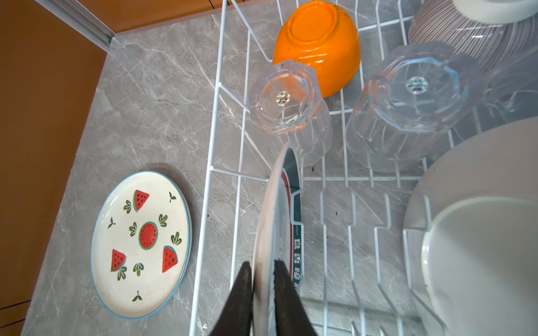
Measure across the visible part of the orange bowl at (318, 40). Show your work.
Real span ~ 9.9 cm
Opposite edges: (286, 22), (357, 69)
Span in pixels = sqrt((357 - 286)**2 + (69 - 22)**2) = 85 px
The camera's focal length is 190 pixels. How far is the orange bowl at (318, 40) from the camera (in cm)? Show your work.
Distance = focal length * real span / span in pixels = 190 * 9.9 / 85 = 22.1 cm
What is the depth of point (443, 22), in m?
0.19
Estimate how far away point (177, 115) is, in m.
0.36
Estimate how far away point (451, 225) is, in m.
0.14
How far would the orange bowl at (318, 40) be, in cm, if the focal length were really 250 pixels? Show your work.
Distance = focal length * real span / span in pixels = 250 * 9.9 / 85 = 29.1 cm
